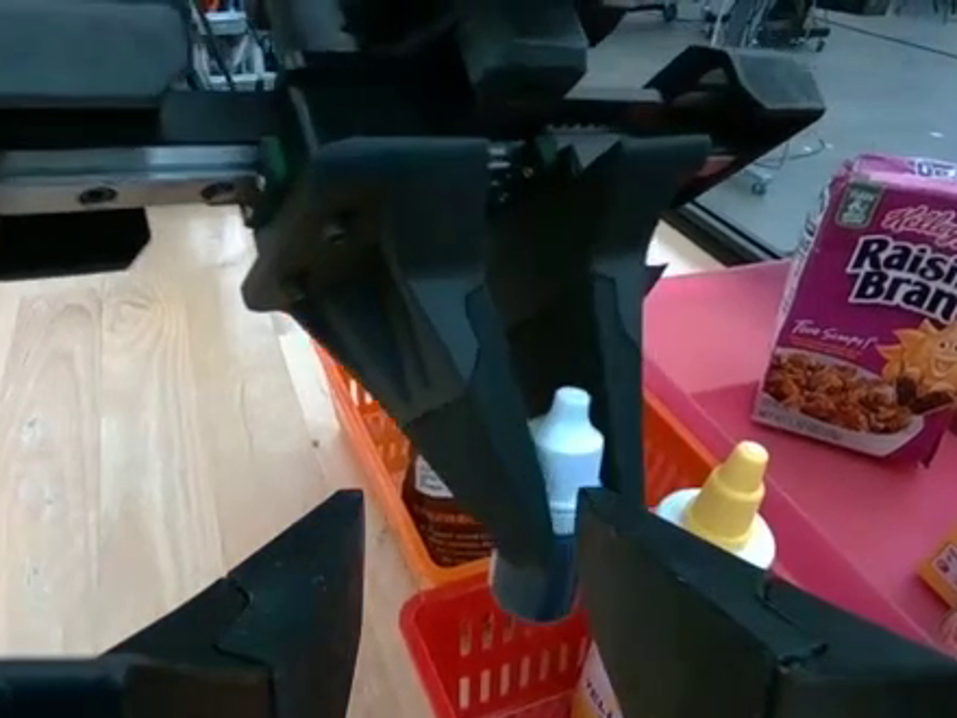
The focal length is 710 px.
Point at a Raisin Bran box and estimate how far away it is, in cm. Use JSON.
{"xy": [934, 236], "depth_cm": 26.1}
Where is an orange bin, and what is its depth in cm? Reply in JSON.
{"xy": [679, 460], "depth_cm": 24.7}
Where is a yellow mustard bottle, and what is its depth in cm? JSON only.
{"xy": [712, 510], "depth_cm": 15.6}
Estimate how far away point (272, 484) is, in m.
0.304
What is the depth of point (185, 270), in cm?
44.6
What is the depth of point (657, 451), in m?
0.256
